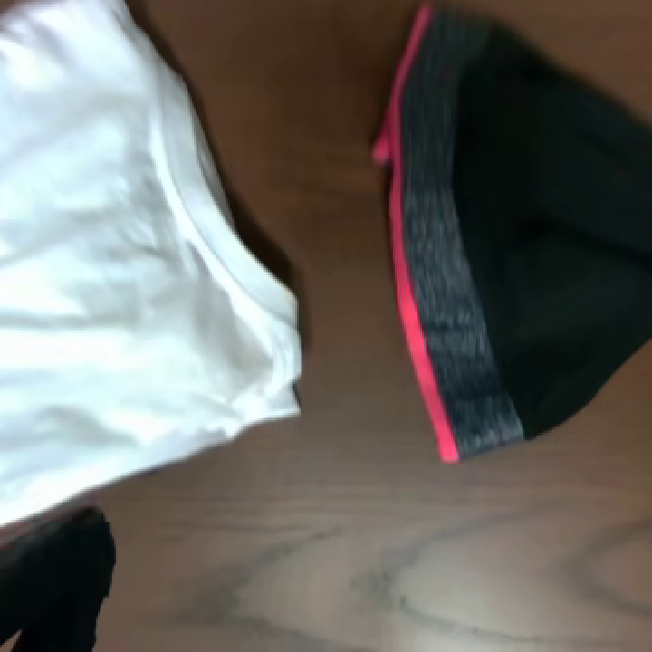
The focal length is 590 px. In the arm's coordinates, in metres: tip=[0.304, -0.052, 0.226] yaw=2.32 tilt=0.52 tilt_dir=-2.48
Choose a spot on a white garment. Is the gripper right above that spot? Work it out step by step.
White garment: pixel (55, 337)
Spot straight below the gripper: (370, 413)
Gap right in the image ≈ -0.140 m
Gap up in the image ≈ 0.037 m
Image right, in the arm's axes = (cos(yaw), sin(yaw)) = (cos(2.32), sin(2.32)) = (-0.681, 0.732)
Image up, in the arm's axes = (-sin(yaw), cos(yaw)) = (-0.732, -0.681)
Move = gap right × image right + gap up × image up = -0.140 × (-0.681, 0.732) + 0.037 × (-0.732, -0.681) = (0.068, -0.128) m
Target = tip + move = (0.304, -0.052) + (0.068, -0.128) = (0.372, -0.180) m
Length of the move = √(0.068² + (-0.128)²) = 0.145 m
Lined up (within 0.02 m)? 0.145 ≥ 0.02, so no
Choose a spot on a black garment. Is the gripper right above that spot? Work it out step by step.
Black garment: pixel (594, 232)
Spot straight below the gripper: (370, 413)
Gap right in the image ≈ 0.128 m
Gap up in the image ≈ 0.104 m
Image right, in the arm's axes = (cos(yaw), sin(yaw)) = (cos(2.32), sin(2.32)) = (-0.681, 0.732)
Image up, in the arm's axes = (-sin(yaw), cos(yaw)) = (-0.732, -0.681)
Move = gap right × image right + gap up × image up = 0.128 × (-0.681, 0.732) + 0.104 × (-0.732, -0.681) = (-0.163, 0.023) m
Target = tip + move = (0.304, -0.052) + (-0.163, 0.023) = (0.141, -0.029) m
Length of the move = √((-0.163)² + 0.023²) = 0.165 m
Lined up (within 0.02 m)? 0.165 ≥ 0.02, so no
